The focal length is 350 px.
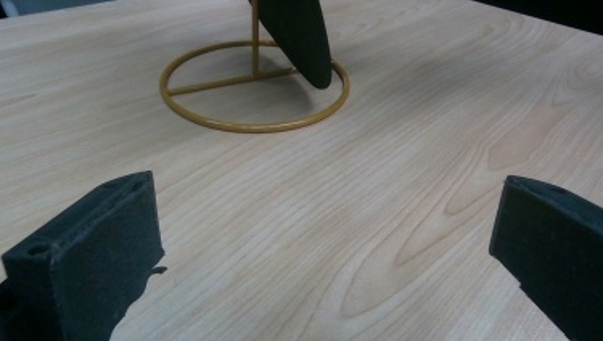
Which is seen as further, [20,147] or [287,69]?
[287,69]

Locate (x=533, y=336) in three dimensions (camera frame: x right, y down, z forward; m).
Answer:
(0.097, 0.070, 0.147)

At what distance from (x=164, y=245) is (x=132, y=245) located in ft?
0.32

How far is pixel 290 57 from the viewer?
0.847ft

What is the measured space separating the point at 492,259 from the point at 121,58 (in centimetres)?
33.8

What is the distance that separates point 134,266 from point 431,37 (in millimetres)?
416

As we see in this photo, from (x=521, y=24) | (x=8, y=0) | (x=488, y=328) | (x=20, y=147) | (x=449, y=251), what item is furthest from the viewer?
(x=8, y=0)

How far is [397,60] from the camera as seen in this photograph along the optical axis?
0.35m

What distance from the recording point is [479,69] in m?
0.35

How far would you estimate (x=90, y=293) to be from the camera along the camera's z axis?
6.5 centimetres

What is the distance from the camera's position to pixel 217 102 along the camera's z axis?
27.3cm

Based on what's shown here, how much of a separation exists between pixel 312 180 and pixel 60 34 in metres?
0.33

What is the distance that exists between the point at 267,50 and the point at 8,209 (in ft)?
0.83

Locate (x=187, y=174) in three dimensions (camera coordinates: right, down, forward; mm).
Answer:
(-69, 2, 210)

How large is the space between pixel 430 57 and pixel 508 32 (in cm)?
15.0

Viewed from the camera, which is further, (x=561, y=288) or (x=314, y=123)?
(x=314, y=123)

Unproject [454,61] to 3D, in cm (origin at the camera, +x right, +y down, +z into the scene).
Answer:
(15.5, -11.0, 35.8)

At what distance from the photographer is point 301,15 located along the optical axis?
22.6 centimetres

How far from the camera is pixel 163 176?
0.21m

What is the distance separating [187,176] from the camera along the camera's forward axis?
20.8 centimetres

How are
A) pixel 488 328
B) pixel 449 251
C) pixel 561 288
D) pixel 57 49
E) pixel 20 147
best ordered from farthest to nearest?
pixel 57 49, pixel 20 147, pixel 449 251, pixel 488 328, pixel 561 288

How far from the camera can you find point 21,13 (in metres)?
1.33

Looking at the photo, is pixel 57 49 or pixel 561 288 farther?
pixel 57 49
